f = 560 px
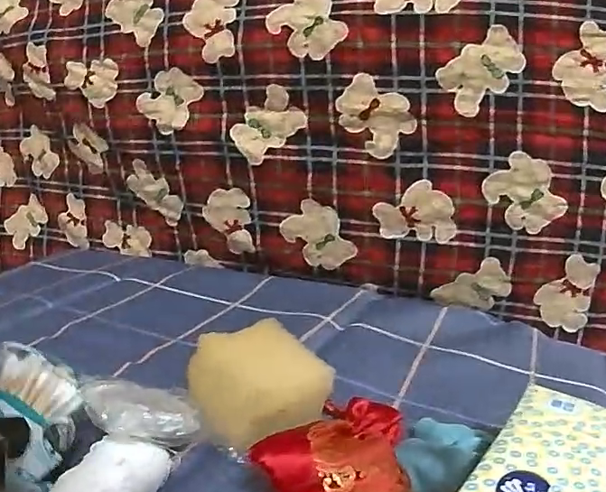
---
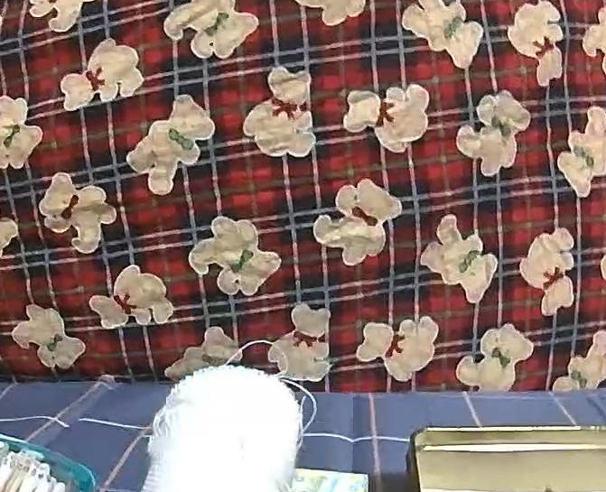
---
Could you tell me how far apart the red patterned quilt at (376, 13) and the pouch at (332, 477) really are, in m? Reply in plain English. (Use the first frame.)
Just about 0.390 m.
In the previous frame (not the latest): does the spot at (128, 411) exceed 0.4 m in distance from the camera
No
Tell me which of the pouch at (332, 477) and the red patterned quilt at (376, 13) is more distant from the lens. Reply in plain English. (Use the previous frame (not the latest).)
The red patterned quilt, I'd say.
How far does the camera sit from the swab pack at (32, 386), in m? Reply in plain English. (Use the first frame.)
It's about 0.242 m away.
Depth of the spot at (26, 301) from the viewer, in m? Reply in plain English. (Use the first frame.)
Roughly 0.463 m from the viewpoint.
